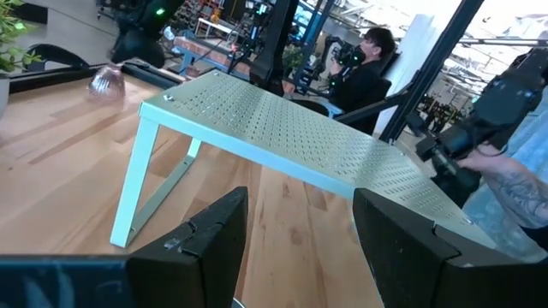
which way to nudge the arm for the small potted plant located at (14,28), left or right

left

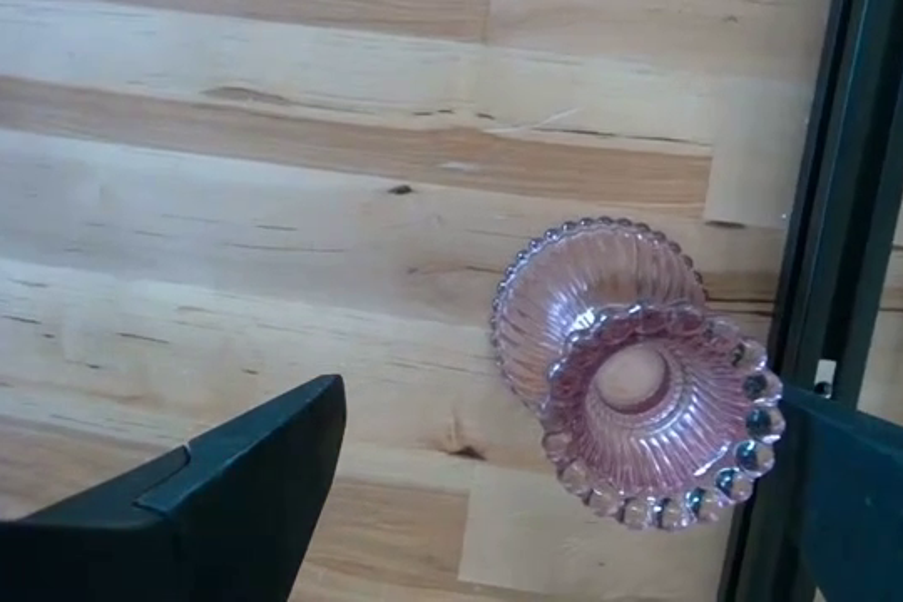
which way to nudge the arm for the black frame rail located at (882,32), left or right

right

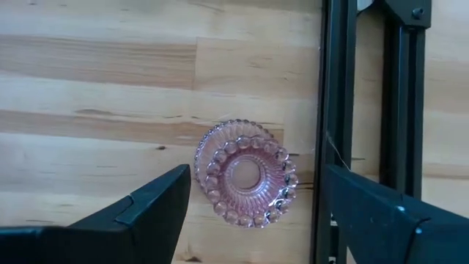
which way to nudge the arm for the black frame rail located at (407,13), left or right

right

